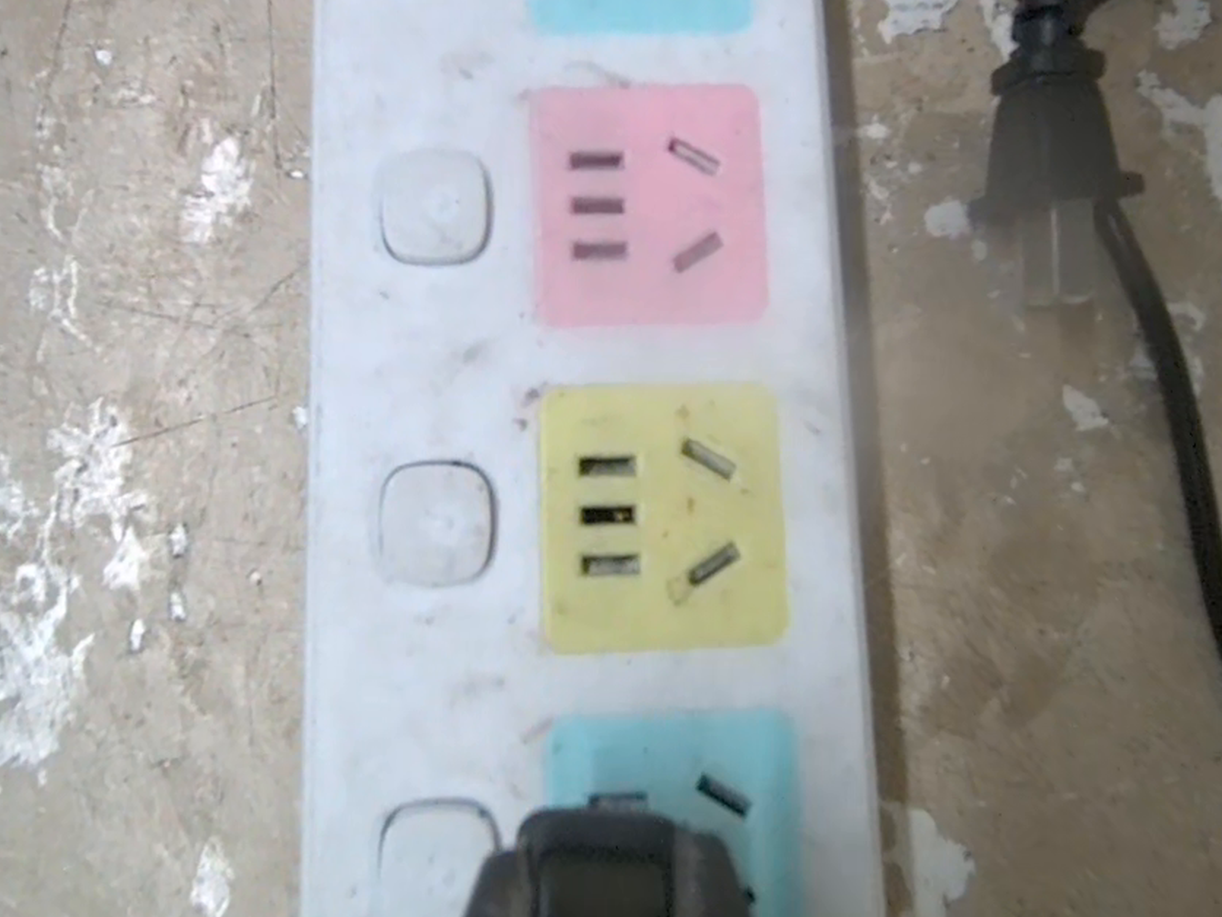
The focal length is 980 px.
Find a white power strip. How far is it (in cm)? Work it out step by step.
Location: (589, 600)
Edges: (313, 393), (847, 393)
Apparent size = 847 - 313 = 534 px
Physical size ≈ 7.6 cm
Distance = focal length × physical size / apparent size = 980 × 7.6 / 534 = 13.9 cm
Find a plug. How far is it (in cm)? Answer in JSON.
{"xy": [1056, 151], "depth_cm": 15.4}
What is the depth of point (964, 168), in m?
0.18
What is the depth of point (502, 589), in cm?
13.4
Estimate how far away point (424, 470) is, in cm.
13.6
